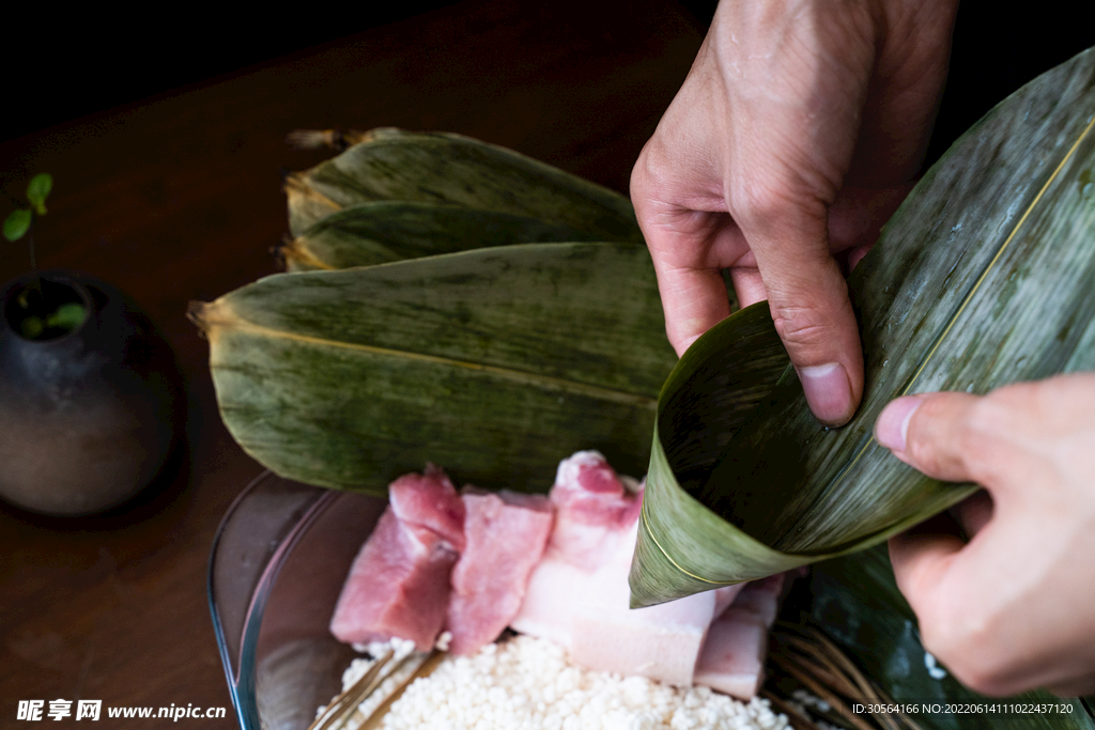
the green bamboo leaf at x=445, y=365 grip opening ... 3.1 inches
